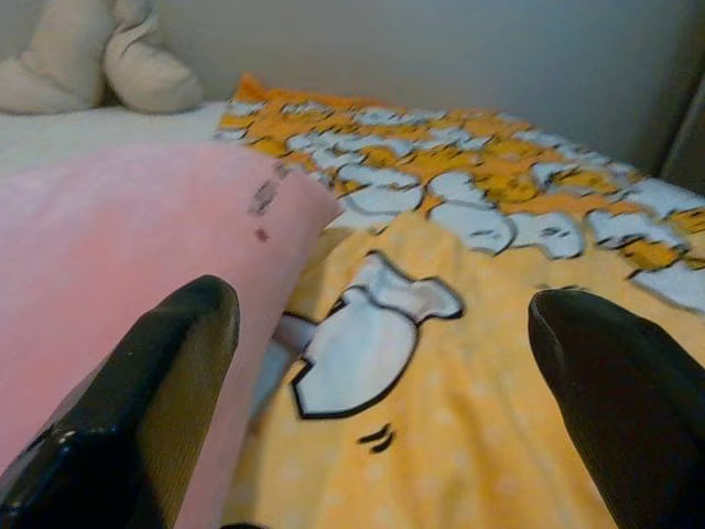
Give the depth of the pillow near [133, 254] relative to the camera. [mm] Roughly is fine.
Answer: Close to 259 millimeters.
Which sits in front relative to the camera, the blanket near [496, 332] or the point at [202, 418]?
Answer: The point at [202, 418] is closer.
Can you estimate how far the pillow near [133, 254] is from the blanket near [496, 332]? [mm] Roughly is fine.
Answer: About 248 millimeters.
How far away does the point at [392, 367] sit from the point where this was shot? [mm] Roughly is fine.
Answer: About 313 millimeters.
